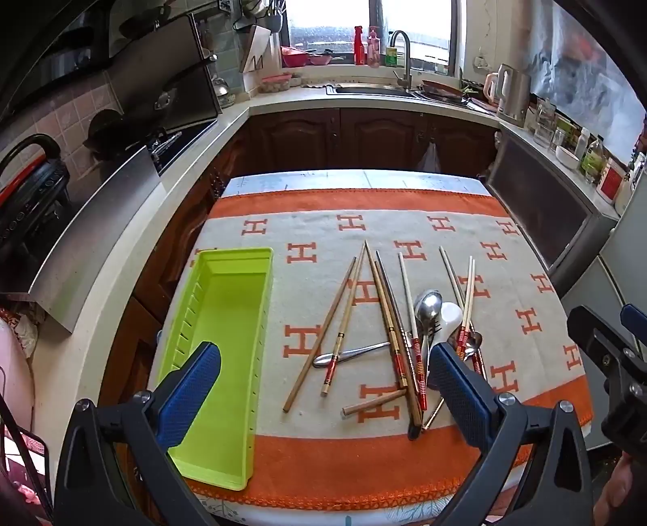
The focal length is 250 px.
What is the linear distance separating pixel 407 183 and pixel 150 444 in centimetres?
59.5

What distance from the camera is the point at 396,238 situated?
1.319ft

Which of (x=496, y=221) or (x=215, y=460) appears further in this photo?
(x=496, y=221)

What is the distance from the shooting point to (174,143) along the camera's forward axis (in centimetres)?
56.0

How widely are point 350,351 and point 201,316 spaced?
8.18 inches

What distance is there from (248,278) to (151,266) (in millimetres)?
182

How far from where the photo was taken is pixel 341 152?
0.936m

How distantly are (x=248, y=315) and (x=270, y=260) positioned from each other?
80mm

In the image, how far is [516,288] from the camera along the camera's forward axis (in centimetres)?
32.3

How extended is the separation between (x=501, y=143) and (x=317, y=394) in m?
1.201

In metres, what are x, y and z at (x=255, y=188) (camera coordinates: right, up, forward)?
(-0.153, 0.195, 0.532)

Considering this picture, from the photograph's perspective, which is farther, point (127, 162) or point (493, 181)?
point (493, 181)

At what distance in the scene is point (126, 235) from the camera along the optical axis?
0.303 meters

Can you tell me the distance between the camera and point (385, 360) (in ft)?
0.901

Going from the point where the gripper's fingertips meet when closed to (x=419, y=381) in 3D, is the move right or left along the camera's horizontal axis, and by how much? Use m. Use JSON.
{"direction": "right", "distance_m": 0.108}

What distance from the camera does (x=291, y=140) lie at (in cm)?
89.5

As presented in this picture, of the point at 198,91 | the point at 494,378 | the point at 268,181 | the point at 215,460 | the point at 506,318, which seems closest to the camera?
the point at 215,460

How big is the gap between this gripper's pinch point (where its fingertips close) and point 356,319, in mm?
189

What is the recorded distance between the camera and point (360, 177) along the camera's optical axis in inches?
21.22

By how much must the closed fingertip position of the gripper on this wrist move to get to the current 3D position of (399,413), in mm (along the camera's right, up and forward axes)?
(85, -118, 102)

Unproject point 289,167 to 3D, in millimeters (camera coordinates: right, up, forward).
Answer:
(-140, 453, 987)

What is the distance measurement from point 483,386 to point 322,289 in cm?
28.0

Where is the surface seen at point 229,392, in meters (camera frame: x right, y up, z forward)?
(-0.107, -0.138, 0.253)

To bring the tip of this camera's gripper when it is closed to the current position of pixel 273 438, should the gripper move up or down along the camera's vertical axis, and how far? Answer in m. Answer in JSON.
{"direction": "down", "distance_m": 0.142}

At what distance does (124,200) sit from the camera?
30.7 centimetres

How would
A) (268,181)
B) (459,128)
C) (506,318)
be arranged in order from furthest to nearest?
(459,128)
(268,181)
(506,318)

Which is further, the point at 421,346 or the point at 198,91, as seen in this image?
the point at 198,91
